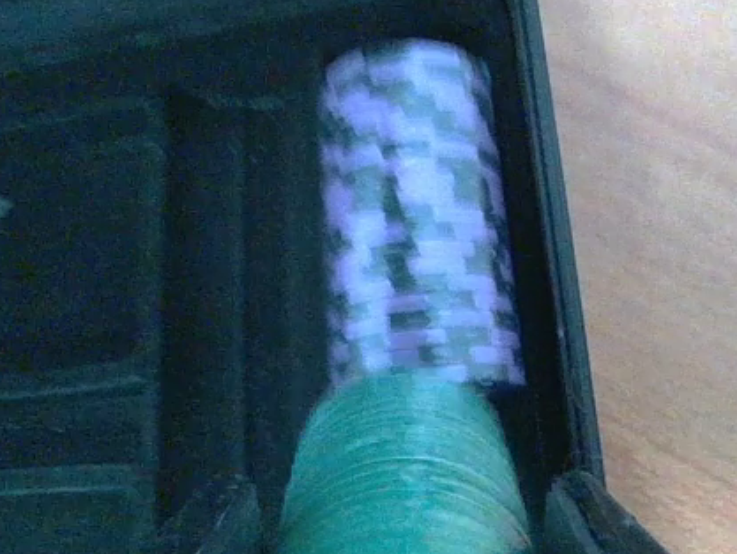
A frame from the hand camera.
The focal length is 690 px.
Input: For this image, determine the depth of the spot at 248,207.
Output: ~0.181 meters
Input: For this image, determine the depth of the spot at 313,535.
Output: ~0.085 meters
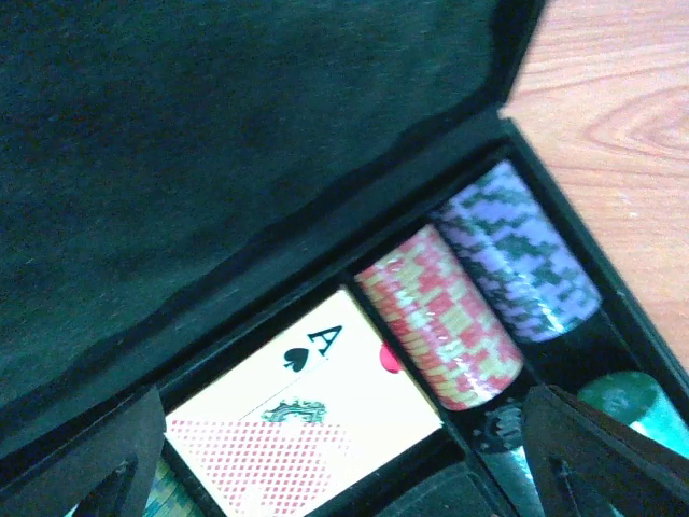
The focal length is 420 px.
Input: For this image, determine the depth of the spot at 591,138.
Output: ~0.219 meters
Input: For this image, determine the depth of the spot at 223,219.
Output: ~0.143 meters
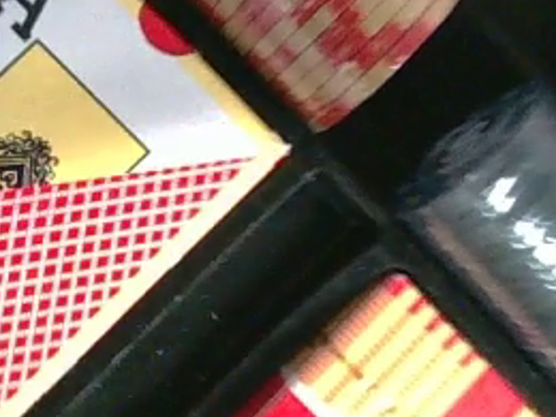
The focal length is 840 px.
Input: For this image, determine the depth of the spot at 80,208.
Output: ~0.158 meters
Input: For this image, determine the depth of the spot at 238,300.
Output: ~0.185 meters
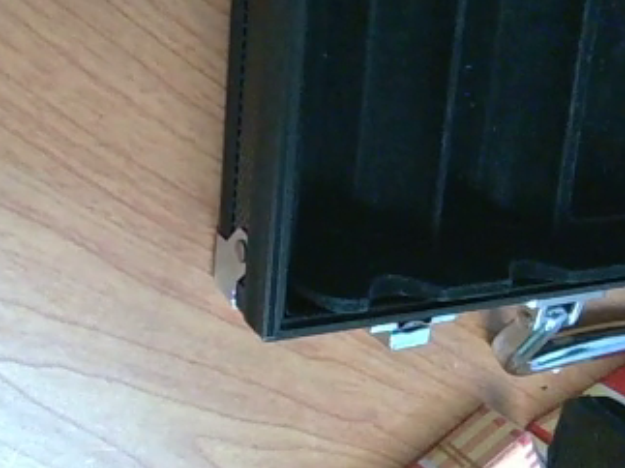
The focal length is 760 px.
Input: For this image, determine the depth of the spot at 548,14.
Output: ~0.214 meters
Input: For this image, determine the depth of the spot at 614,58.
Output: ~0.245 meters
